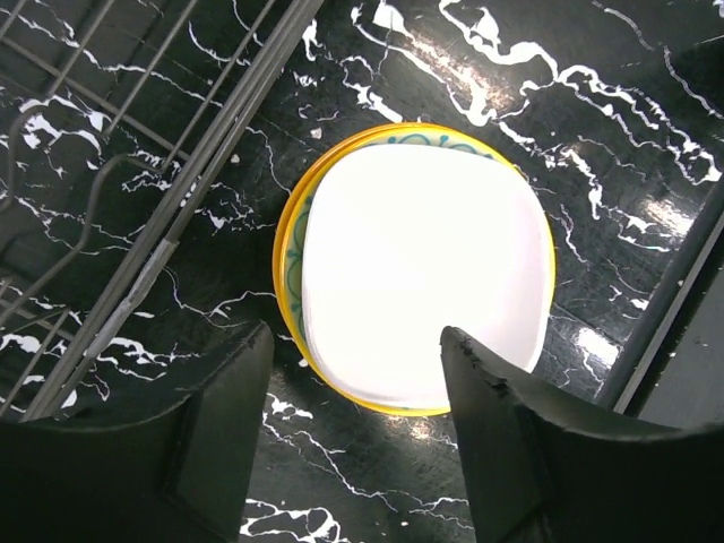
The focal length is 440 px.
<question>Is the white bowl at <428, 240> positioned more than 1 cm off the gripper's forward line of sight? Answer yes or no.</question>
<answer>Yes.</answer>
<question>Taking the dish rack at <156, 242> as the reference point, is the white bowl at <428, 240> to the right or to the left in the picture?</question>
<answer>Right.</answer>
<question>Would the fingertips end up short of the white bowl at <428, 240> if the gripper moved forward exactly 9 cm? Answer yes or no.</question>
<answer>No.</answer>
